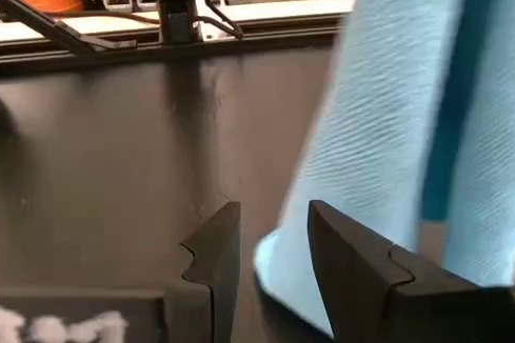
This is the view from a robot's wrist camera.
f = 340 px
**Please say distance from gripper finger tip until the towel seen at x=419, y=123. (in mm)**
99 mm

